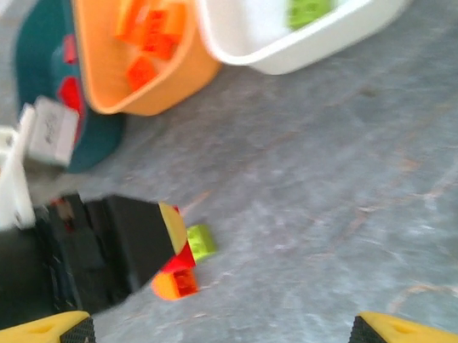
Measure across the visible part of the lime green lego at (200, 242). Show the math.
Real size ≈ 3.3 cm
Opposite edges: (195, 226), (206, 257)
Size in pixels = √((206 − 195)² + (257 − 226)²) = 33 px
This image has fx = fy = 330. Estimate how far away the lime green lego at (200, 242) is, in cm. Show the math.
Distance = focal length × real size / size in pixels = 330 × 3.3 / 33 = 33.0 cm
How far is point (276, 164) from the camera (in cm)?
30.3
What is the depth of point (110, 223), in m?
0.194
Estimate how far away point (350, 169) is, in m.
0.263
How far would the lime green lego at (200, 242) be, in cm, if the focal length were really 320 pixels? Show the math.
Distance = focal length × real size / size in pixels = 320 × 3.3 / 33 = 32.0 cm
